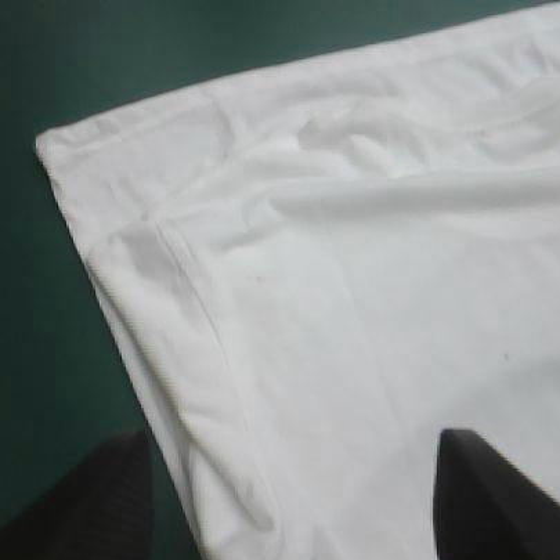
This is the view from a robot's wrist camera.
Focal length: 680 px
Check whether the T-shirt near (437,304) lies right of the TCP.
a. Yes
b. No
a. Yes
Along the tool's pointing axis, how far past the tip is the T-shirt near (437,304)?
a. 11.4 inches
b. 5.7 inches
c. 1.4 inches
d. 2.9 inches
a. 11.4 inches
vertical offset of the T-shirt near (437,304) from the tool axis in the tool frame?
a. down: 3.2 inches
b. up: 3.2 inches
a. down: 3.2 inches
